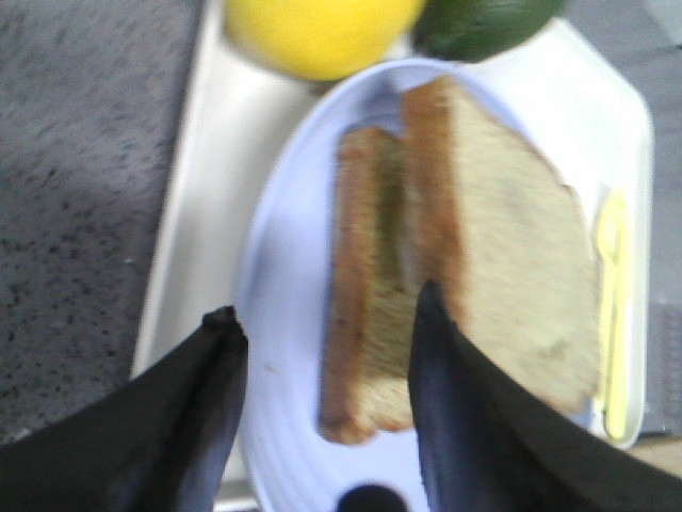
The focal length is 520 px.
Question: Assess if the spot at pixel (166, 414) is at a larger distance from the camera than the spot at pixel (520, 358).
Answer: no

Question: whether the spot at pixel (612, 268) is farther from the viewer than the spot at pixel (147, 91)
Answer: yes

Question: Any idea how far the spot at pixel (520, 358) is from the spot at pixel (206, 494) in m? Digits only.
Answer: 0.115

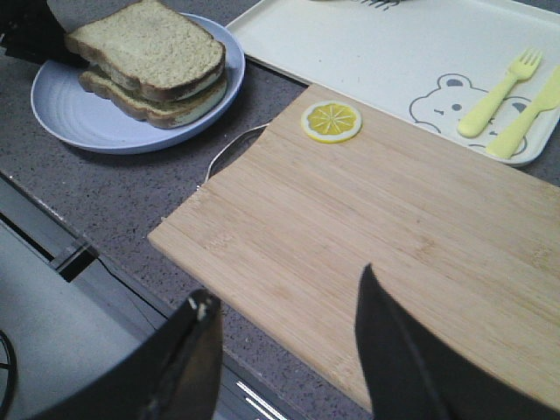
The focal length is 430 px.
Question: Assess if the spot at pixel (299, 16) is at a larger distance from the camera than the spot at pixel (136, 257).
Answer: yes

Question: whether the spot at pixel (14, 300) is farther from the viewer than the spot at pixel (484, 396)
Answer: yes

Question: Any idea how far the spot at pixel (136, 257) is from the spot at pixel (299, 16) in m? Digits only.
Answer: 0.380

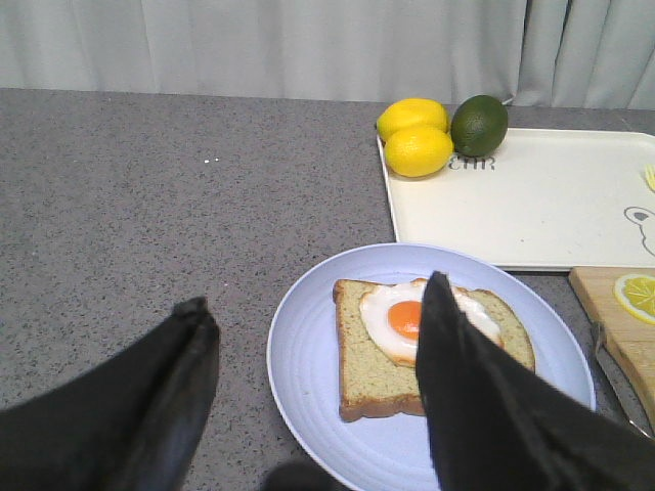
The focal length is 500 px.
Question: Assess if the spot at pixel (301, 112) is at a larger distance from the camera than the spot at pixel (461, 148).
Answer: yes

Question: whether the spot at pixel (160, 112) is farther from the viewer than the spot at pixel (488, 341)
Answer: yes

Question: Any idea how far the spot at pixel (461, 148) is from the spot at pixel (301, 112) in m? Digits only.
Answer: 0.234

